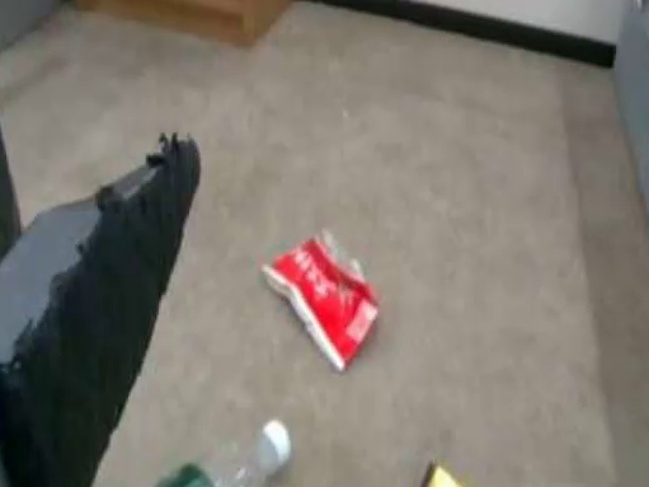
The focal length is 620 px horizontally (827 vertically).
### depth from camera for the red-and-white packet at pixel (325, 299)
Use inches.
about 30.1 in

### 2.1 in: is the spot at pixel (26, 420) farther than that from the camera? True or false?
true

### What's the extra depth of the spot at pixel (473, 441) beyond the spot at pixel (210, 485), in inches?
about 4.8 in

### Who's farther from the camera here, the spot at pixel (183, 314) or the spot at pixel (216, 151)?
the spot at pixel (216, 151)

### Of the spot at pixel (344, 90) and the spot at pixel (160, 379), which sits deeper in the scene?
the spot at pixel (344, 90)

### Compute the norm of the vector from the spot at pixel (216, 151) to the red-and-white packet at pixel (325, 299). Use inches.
about 14.3 in

